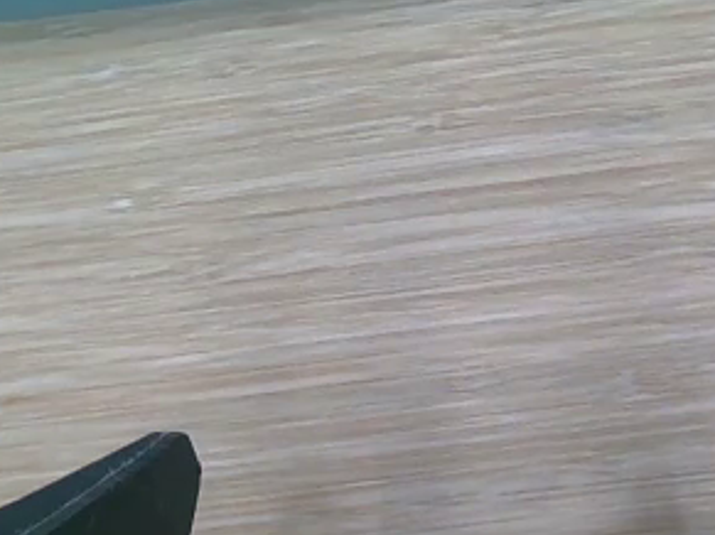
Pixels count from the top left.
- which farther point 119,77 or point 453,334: point 119,77
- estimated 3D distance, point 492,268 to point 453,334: 1.8 centimetres
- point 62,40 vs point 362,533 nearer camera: point 362,533
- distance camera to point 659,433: 18.9 centimetres
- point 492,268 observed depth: 21.5 centimetres
